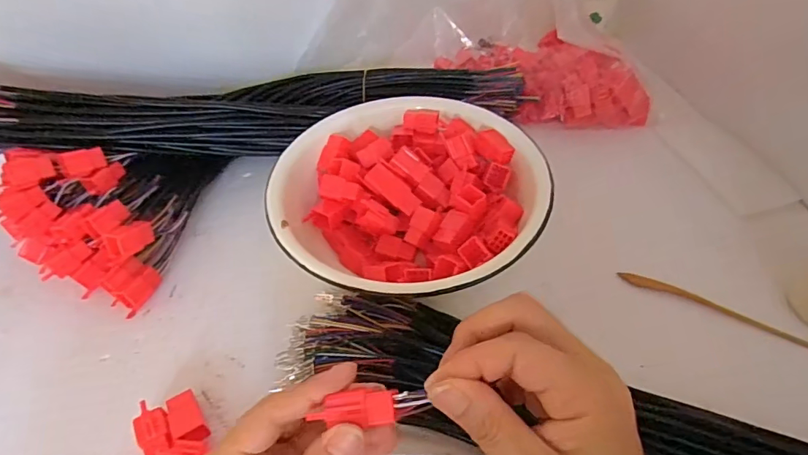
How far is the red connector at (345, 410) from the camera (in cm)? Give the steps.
Edge pixels: (305, 416), (395, 416)
True span ≈ 4.0 cm
Span in the image = 395 − 305 = 90 px
Focal length ≈ 470 px
Depth = focal length × true span ÷ span in the image = 470 × 4.0 ÷ 90 = 20.9 cm
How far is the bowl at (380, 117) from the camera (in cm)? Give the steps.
Edge pixels: (264, 196), (554, 196)
True span ≈ 24.2 cm
Span in the image = 554 − 264 = 290 px
Depth = focal length × true span ÷ span in the image = 470 × 24.2 ÷ 290 = 39.2 cm
